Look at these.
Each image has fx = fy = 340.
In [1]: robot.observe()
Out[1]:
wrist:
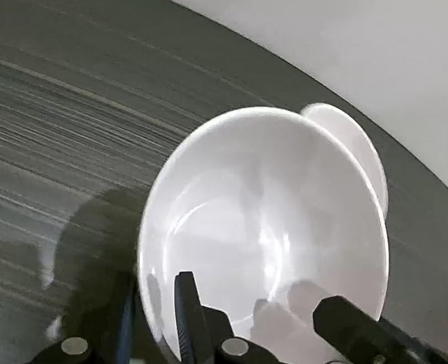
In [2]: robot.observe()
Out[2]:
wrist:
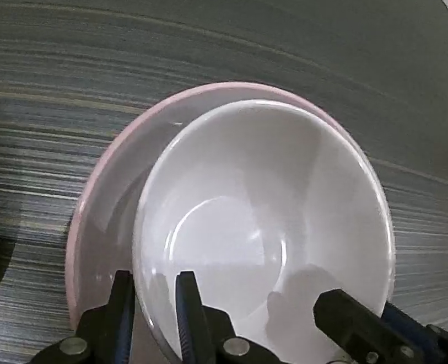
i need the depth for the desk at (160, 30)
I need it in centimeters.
22.1 centimeters
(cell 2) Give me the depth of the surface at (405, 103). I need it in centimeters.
31.9 centimeters
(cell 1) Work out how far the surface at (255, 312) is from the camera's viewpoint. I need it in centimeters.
17.4 centimeters
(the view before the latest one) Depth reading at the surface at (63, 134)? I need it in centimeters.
21.1 centimeters
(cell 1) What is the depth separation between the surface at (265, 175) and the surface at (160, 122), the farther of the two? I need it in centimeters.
8.8 centimeters
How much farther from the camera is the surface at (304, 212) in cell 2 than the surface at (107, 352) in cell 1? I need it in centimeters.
10.6 centimeters
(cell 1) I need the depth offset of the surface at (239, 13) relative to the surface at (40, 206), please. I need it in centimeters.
12.2 centimeters
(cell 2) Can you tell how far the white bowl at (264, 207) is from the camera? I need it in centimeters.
17.8 centimeters
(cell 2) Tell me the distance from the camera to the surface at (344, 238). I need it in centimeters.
17.0 centimeters
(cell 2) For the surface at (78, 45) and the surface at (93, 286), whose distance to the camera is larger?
The surface at (78, 45)
